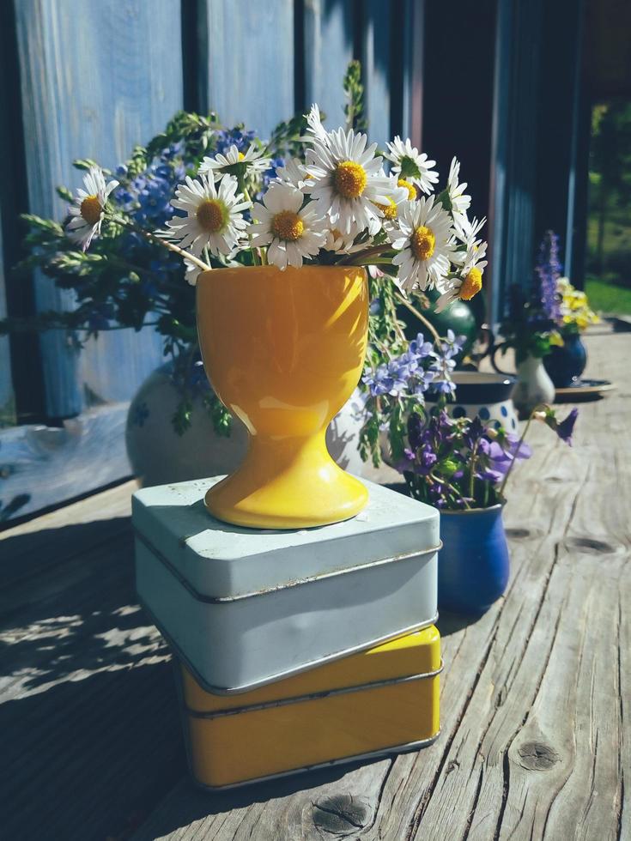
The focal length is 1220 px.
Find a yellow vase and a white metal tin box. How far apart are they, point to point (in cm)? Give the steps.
Yellow vase: at (285, 387), depth ≈ 33.7 cm
White metal tin box: at (282, 584), depth ≈ 32.5 cm
Offset across the image ≈ 5.3 cm
Depth offset = 33.7 - 32.5 = 1.2 cm
Straight-line distance = sqrt(offset across the image^2 + depth offset^2) = sqrt(5.3^2 + 1.2^2) = 5.4 cm
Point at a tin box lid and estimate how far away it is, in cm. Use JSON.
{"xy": [269, 548], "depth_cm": 32.3}
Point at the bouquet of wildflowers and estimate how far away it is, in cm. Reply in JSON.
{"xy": [467, 457], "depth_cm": 44.3}
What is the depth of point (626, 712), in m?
0.37
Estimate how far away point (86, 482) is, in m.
0.58
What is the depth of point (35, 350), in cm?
54.7
